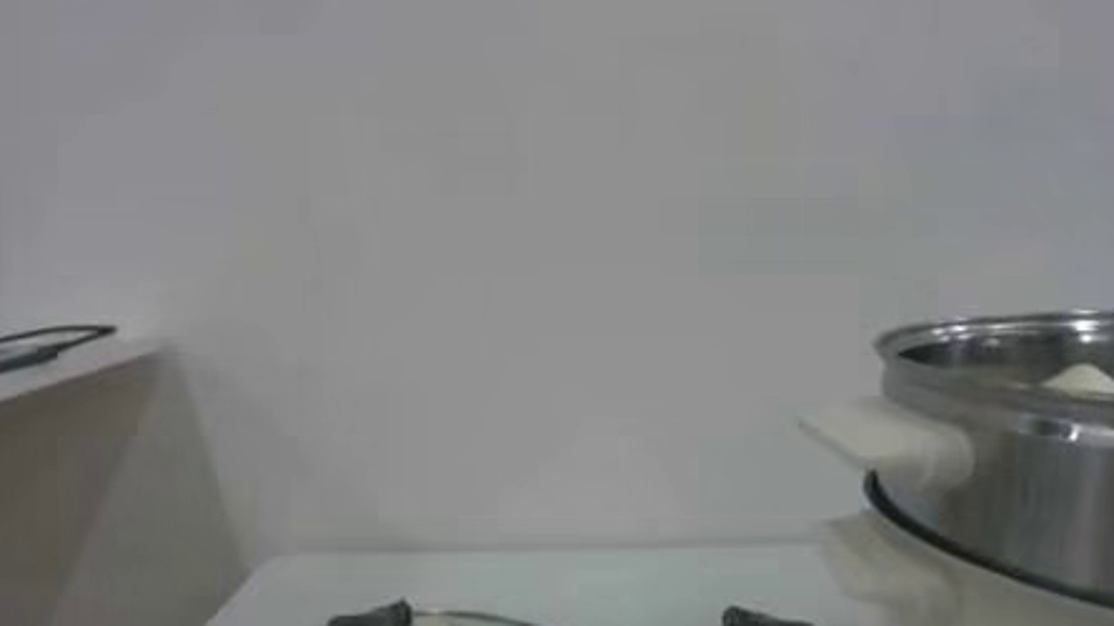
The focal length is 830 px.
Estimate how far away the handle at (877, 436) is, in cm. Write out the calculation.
Actual size ≈ 7.2 cm
Opposite edges: (816, 413), (970, 473)
Size in the image = √((970 − 816)² + (473 − 413)²) = 165 px
Distance from the camera = focal length × actual size / size in the image = 830 × 7.2 / 165 = 36.2 cm
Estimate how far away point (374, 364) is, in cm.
71.8
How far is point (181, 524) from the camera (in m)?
0.759
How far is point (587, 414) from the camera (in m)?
0.717
